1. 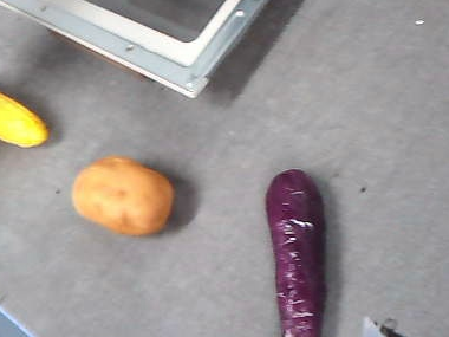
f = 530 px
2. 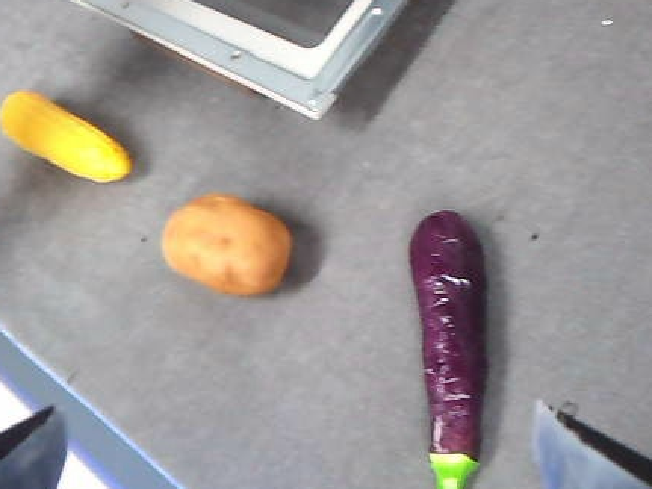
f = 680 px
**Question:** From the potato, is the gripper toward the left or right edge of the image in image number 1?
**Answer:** right

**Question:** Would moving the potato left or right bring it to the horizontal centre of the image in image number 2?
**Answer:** right

